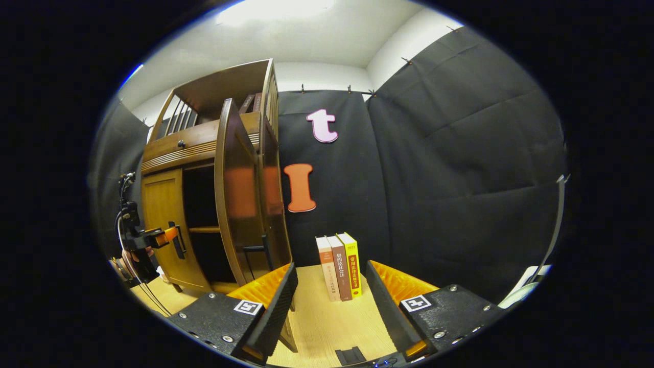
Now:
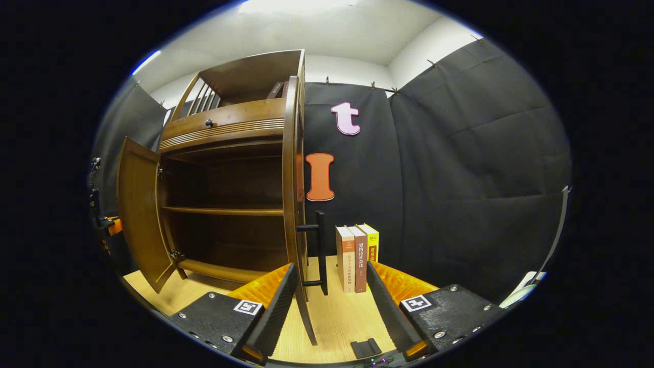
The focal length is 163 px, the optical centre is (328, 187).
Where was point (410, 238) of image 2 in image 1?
[398, 242]
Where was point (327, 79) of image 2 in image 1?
[302, 87]
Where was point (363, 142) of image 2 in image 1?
[341, 149]
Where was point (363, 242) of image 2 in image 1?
[340, 252]
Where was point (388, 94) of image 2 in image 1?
[365, 96]
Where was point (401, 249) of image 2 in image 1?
[391, 254]
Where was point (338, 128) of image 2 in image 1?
[315, 136]
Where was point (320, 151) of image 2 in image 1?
[298, 161]
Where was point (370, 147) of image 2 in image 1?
[349, 153]
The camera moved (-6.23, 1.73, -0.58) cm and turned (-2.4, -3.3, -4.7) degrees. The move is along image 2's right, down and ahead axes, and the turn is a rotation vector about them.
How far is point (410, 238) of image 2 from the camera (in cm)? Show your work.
Same point in image 1: (398, 242)
Lens distortion: too large to triangulate
Estimated depth ≈ 90.8 cm
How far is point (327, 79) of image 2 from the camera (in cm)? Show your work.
Same point in image 1: (302, 87)
Lens distortion: too large to triangulate
Estimated depth ≈ 106.9 cm
